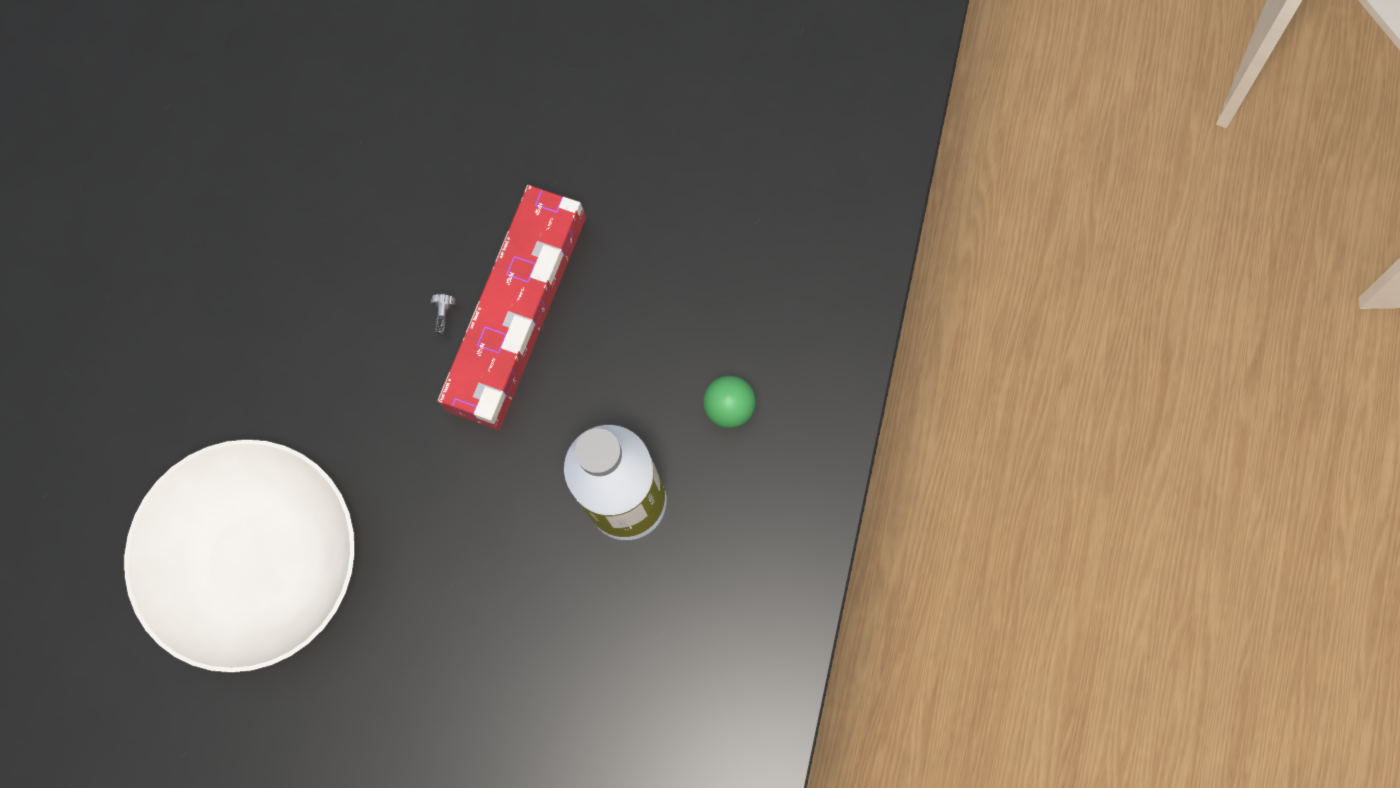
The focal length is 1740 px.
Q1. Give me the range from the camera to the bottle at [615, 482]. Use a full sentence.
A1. In camera coordinates, the bottle at [615, 482] has a depth of 1.18 m.

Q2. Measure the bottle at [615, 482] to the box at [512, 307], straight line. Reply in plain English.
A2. Straight-line distance, the bottle at [615, 482] to the box at [512, 307]: 0.22 m.

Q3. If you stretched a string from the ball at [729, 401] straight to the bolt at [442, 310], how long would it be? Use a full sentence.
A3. Measured point to point, the ball at [729, 401] and the bolt at [442, 310] are 0.24 m apart.

